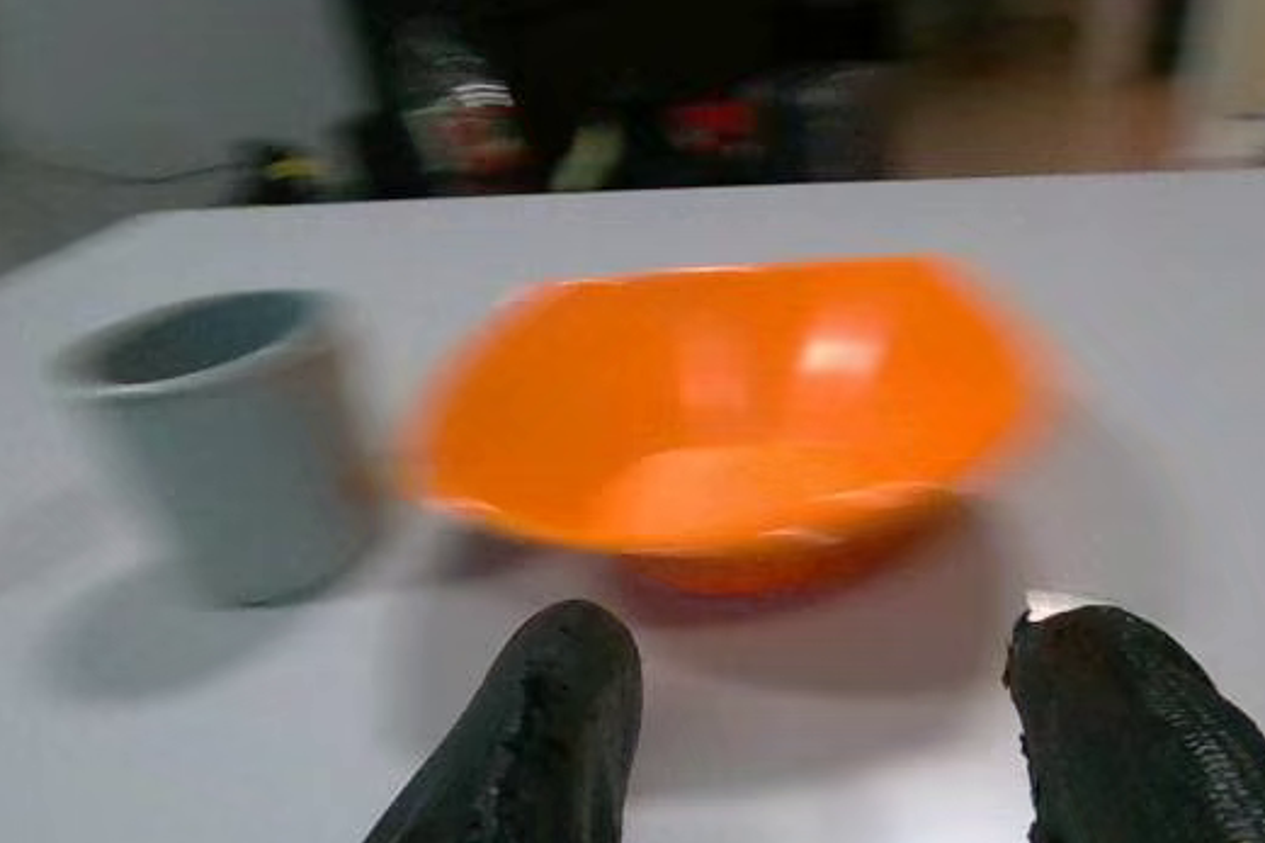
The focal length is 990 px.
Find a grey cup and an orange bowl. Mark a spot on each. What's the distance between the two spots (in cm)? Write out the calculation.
Grey cup: at (222, 428), depth ~ 29.5 cm
Orange bowl: at (722, 419), depth ~ 38.5 cm
Gap across the image ~ 14.9 cm
Depth gap = 38.5 - 29.5 = 9.0 cm
Distance = sqrt(gap across the image**2 + depth gap**2) = sqrt(14.9**2 + 9.0**2) = 17.4 cm
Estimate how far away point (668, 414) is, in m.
0.39
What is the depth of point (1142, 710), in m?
0.07
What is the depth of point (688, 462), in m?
0.38
